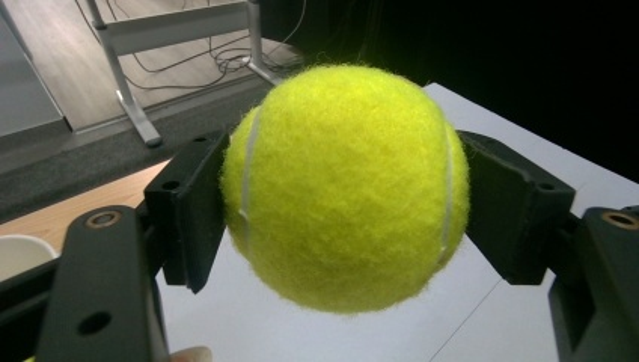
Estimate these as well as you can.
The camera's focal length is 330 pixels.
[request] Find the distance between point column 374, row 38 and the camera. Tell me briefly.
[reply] Depth: 1.492 m.
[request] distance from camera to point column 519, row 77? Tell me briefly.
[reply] Estimated at 1.082 m.
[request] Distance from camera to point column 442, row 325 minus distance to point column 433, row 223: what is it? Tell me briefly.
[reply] It's 0.222 m farther away.
